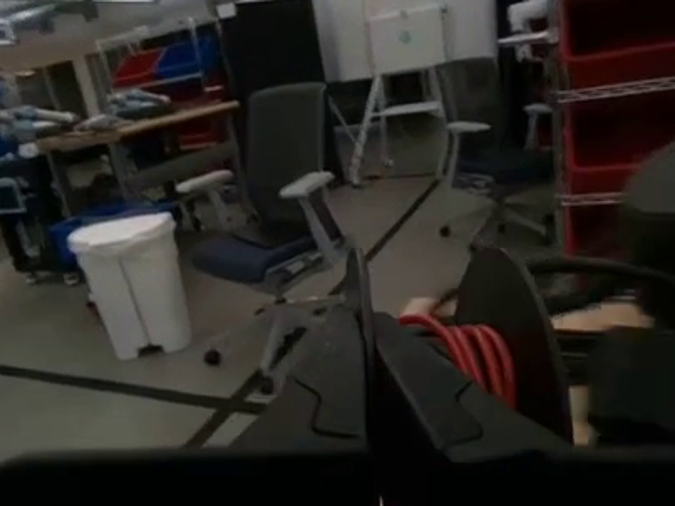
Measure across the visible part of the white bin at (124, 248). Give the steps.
Actual size: about 37.9 cm
Opposite edges: (95, 294), (179, 279)
Size in the image = sqrt((179 - 95)^2 + (294 - 279)^2) = 85 px
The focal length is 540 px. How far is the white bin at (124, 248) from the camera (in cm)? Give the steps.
Distance = focal length * actual size / size in the image = 540 * 37.9 / 85 = 240.8 cm
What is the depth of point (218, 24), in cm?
474.9
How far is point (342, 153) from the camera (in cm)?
517.5
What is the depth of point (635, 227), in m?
0.21
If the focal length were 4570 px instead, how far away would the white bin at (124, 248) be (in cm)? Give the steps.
Distance = focal length * actual size / size in the image = 4570 * 37.9 / 85 = 2037.7 cm
